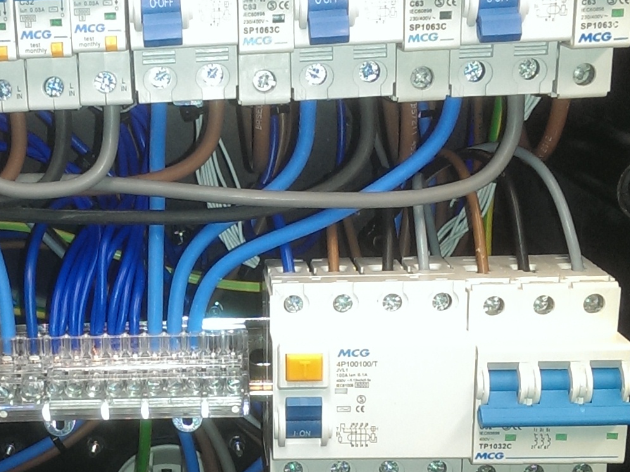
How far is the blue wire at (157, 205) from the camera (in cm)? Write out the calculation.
Edge pixels: (159, 103), (154, 335)
Actual span ~ 8.8 cm
Span in the image = sqrt((159 - 154)**2 + (335 - 103)**2) = 232 px
Focal length ~ 1260 px
Distance = focal length * actual span / span in the image = 1260 * 8.8 / 232 = 47.8 cm
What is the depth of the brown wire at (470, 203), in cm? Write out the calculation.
Edge pixels: (446, 147), (485, 273)
Actual span ~ 5.1 cm
Span in the image = sqrt((485 - 446)**2 + (273 - 147)**2) = 132 px
Distance = focal length * actual span / span in the image = 1260 * 5.1 / 132 = 48.7 cm
